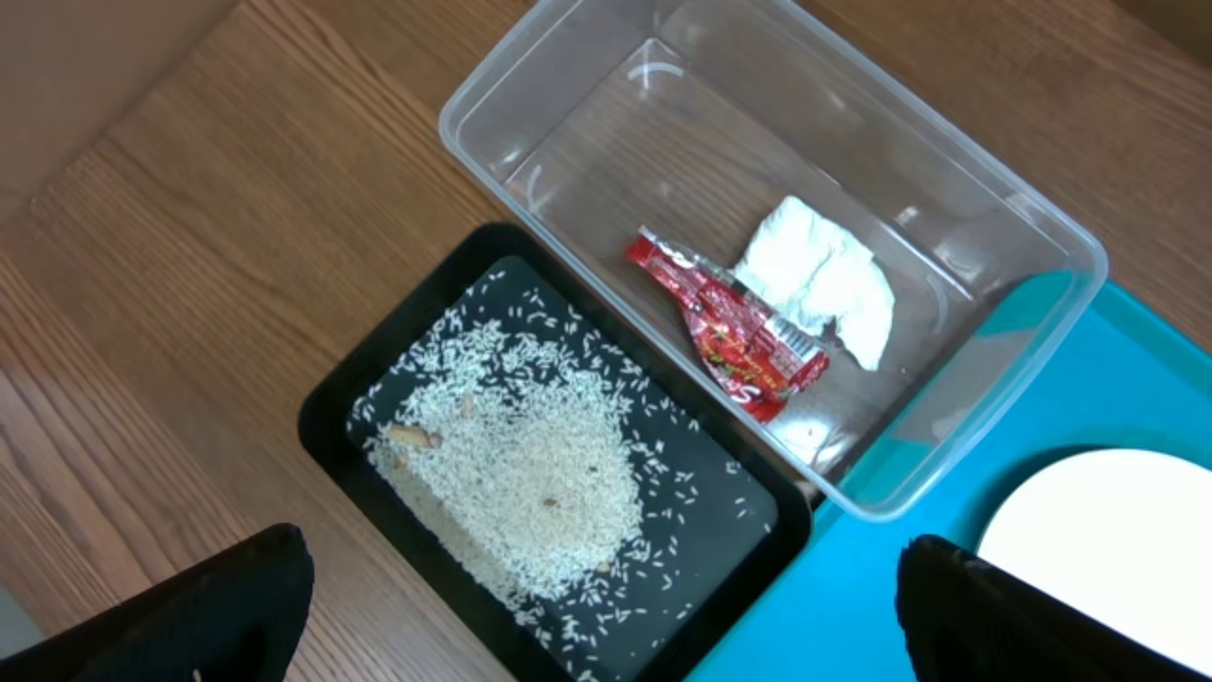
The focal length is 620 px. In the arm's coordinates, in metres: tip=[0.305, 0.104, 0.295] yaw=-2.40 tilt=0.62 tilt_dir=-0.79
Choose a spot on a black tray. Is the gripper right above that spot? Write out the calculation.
Black tray: at (330, 436)
Spot straight below the gripper: (620, 475)
Offset right in the picture ≈ -0.190 m
Offset up in the picture ≈ 0.024 m
Picture right, in the arm's axes = (cos(yaw), sin(yaw)) = (cos(-2.40), sin(-2.40)) = (-0.737, -0.675)
Picture up, in the arm's axes = (-sin(yaw), cos(yaw)) = (0.675, -0.737)
Move = offset right * picture right + offset up * picture up = -0.190 * (-0.737, -0.675) + 0.024 * (0.675, -0.737) = (0.156, 0.111) m
Goal = tip + move = (0.305, 0.104) + (0.156, 0.111) = (0.461, 0.215) m
Length of the move = sqrt(0.156^2 + 0.111^2) = 0.191 m
Lined up (within 0.02 m)? 0.191 >= 0.02, so no
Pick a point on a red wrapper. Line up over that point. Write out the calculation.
Red wrapper: at (764, 358)
Spot straight below the gripper: (620, 475)
Offset right in the picture ≈ 0.085 m
Offset up in the picture ≈ 0.070 m
Picture right, in the arm's axes = (cos(yaw), sin(yaw)) = (cos(-2.40), sin(-2.40)) = (-0.737, -0.675)
Picture up, in the arm's axes = (-sin(yaw), cos(yaw)) = (0.675, -0.737)
Move = offset right * picture right + offset up * picture up = 0.085 * (-0.737, -0.675) + 0.070 * (0.675, -0.737) = (-0.015, -0.109) m
Goal = tip + move = (0.305, 0.104) + (-0.015, -0.109) = (0.290, -0.005) m
Length of the move = sqrt((-0.015)^2 + (-0.109)^2) = 0.110 m
Already lined up (within 0.02 m)? 0.110 >= 0.02, so no
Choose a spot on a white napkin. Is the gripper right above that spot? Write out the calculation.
White napkin: at (805, 268)
Spot straight below the gripper: (620, 475)
Offset right in the picture ≈ 0.112 m
Offset up in the picture ≈ 0.125 m
Picture right, in the arm's axes = (cos(yaw), sin(yaw)) = (cos(-2.40), sin(-2.40)) = (-0.737, -0.675)
Picture up, in the arm's axes = (-sin(yaw), cos(yaw)) = (0.675, -0.737)
Move = offset right * picture right + offset up * picture up = 0.112 * (-0.737, -0.675) + 0.125 * (0.675, -0.737) = (0.002, -0.168) m
Goal = tip + move = (0.305, 0.104) + (0.002, -0.168) = (0.307, -0.064) m
Length of the move = sqrt(0.002^2 + (-0.168)^2) = 0.168 m
Lined up (within 0.02 m)? 0.168 >= 0.02, so no
